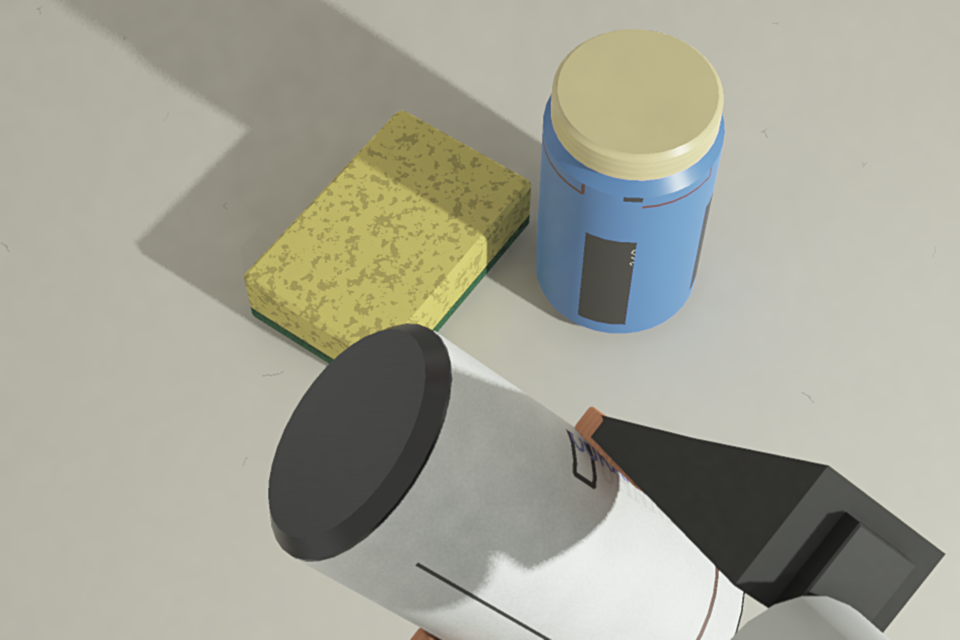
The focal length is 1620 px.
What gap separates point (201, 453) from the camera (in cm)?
65.6

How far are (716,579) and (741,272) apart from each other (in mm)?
287

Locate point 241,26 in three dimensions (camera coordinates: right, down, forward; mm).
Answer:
(-114, -141, 777)

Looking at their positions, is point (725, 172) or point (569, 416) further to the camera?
point (725, 172)

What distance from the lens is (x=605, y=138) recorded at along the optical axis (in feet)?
1.925

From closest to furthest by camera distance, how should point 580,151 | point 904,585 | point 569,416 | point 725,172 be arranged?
point 904,585 → point 580,151 → point 569,416 → point 725,172

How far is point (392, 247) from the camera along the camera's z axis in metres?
0.673

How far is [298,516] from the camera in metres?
0.397

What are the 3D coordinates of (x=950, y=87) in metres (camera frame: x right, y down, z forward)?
(0.220, -0.109, 0.757)

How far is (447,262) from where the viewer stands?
2.196 ft

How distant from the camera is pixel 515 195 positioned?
68.8 centimetres

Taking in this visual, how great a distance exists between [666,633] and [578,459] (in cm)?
5.3

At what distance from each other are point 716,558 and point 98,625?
0.342m

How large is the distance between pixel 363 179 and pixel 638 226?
0.137 metres

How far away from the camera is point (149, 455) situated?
65.5 cm

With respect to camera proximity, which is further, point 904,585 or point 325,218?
point 325,218

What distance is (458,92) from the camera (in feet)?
2.479

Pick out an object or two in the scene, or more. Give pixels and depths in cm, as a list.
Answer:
- jar (627, 179): 59.3 cm
